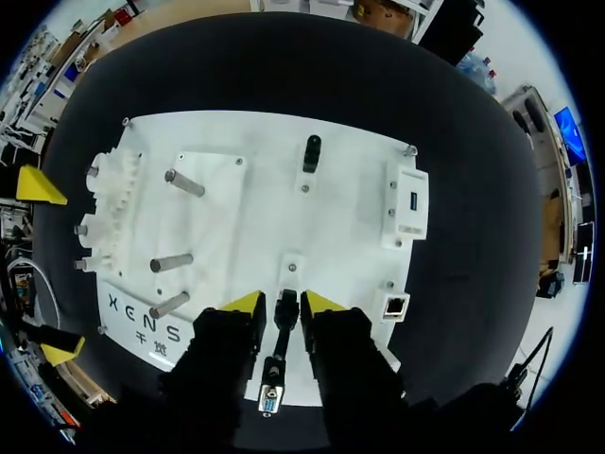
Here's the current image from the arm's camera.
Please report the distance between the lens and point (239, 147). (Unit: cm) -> 14.3 centimetres
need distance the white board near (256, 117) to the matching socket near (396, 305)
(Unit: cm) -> 17.8 centimetres
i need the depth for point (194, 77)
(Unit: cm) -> 15.7 centimetres
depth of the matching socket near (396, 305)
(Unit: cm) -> 11.9 centimetres
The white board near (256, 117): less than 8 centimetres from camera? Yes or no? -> No
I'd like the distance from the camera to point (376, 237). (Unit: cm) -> 13.8 centimetres
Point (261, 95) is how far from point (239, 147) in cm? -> 6.0 centimetres
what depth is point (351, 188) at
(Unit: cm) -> 14.1 centimetres
